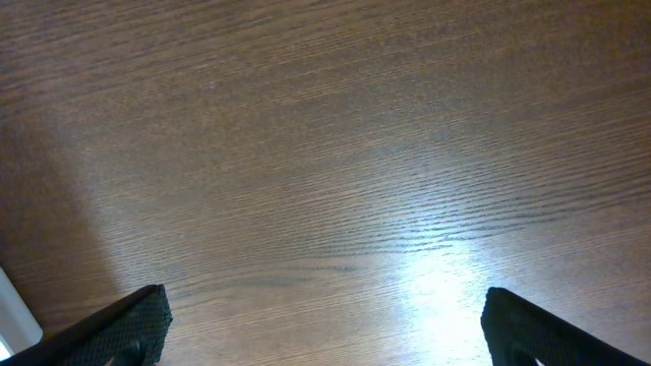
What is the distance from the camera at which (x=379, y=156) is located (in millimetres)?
228

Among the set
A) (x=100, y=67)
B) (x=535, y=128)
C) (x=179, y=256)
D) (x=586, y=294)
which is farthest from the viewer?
(x=586, y=294)

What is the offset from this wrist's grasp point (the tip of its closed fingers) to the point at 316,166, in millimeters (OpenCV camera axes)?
(-4, -46, 133)

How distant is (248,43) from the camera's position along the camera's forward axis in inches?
7.90

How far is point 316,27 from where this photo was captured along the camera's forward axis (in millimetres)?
200

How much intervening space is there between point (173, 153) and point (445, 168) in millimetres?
187

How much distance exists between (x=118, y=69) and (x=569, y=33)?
28.3cm

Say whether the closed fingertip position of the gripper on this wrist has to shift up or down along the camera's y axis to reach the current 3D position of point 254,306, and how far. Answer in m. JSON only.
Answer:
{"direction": "down", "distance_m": 0.065}

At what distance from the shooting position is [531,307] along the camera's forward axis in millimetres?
76

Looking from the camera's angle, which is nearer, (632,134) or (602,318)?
(632,134)

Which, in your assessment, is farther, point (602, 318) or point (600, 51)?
point (602, 318)

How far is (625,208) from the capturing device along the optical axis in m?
0.249

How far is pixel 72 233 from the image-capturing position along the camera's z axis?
0.777 feet

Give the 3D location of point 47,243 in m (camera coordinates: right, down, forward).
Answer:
(-0.201, 0.045, 0.238)

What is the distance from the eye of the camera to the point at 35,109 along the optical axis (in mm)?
207

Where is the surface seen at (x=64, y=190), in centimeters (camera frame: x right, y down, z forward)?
(-17.8, 0.6, 22.6)

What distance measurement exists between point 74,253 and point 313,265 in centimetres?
17.8

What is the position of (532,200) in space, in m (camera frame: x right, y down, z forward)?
(0.156, 0.014, 0.244)

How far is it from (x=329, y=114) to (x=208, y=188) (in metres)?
0.098

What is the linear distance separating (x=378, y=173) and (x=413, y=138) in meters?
0.033

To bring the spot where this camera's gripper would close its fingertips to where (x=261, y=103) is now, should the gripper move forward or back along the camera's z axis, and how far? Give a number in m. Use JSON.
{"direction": "forward", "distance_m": 0.118}

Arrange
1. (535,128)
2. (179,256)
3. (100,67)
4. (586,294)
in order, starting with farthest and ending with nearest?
(586,294) > (179,256) > (535,128) > (100,67)

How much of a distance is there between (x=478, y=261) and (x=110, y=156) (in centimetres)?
28.0

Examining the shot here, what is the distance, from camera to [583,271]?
267 mm

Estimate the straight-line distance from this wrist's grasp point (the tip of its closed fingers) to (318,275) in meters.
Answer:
0.166

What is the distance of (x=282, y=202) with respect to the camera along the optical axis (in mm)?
236
